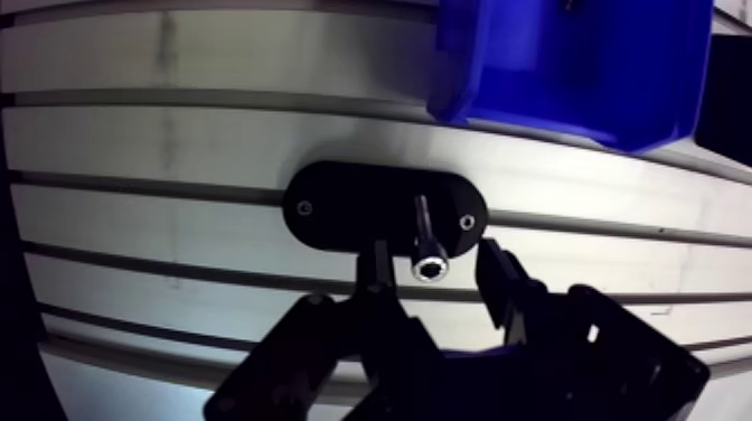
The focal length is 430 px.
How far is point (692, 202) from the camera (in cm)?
22.4
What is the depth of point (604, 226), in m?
0.235
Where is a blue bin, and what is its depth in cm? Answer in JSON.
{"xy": [558, 68], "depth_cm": 19.3}
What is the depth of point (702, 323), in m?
0.263
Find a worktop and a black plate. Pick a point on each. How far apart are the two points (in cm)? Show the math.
Worktop: pixel (168, 146), depth ≈ 20.8 cm
Black plate: pixel (335, 207), depth ≈ 20.9 cm
Difference across the image ≈ 9.5 cm
Depth difference = 20.9 − 20.8 = 0.1 cm
Total distance = √(difference across the image² + depth difference²) = √(9.5² + 0.1²) = 9.5 cm
